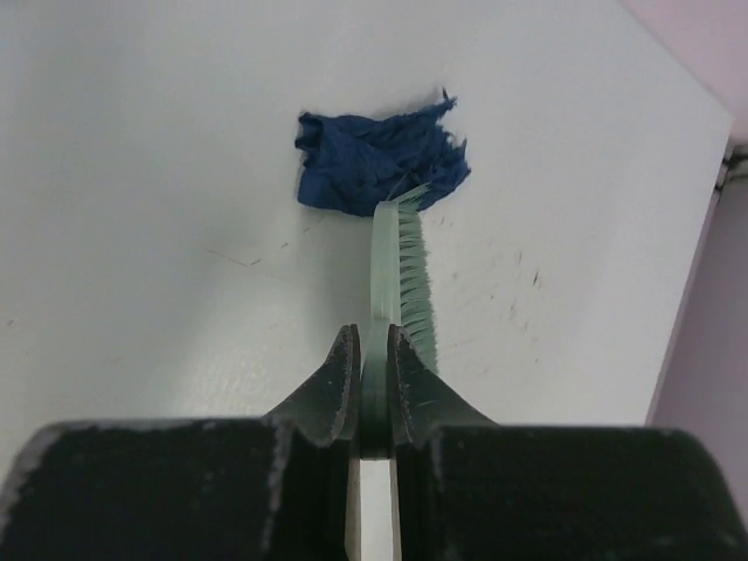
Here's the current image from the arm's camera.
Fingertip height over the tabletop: 0.124 m
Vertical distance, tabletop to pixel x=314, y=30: 0.000 m
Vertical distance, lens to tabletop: 0.259 m
